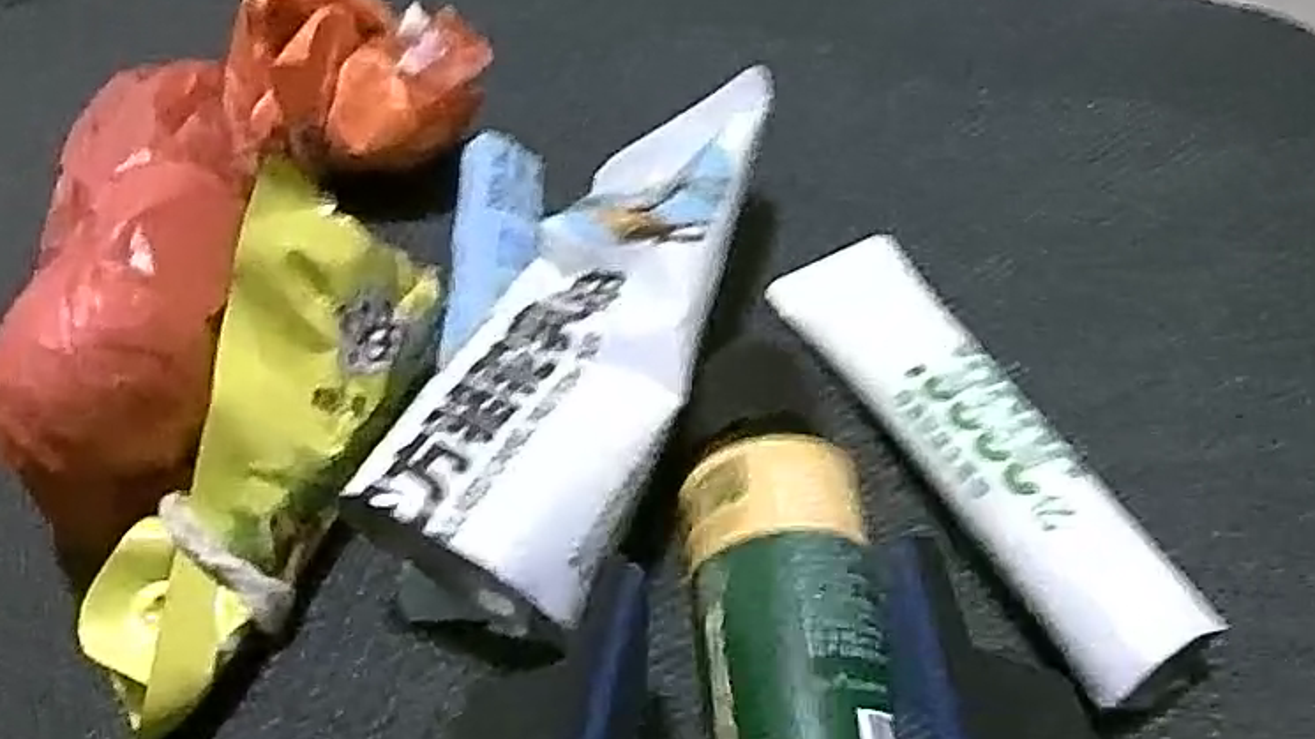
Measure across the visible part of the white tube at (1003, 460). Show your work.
Physical size ≈ 1.8 cm
Edge pixels: (947, 506), (1048, 425)
Size in pixels = √((1048 − 947)² + (506 − 425)²) = 129 px
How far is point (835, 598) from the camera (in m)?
0.114
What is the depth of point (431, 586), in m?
0.144
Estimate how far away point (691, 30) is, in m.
0.234
